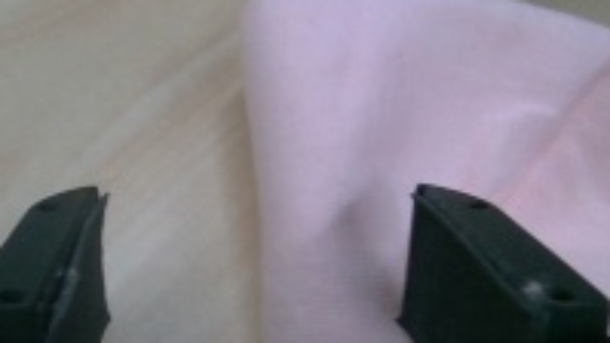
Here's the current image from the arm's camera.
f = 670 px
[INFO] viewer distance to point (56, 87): 14.3 centimeters
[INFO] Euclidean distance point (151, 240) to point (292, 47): 4.9 centimeters
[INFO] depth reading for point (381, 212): 10.6 centimeters
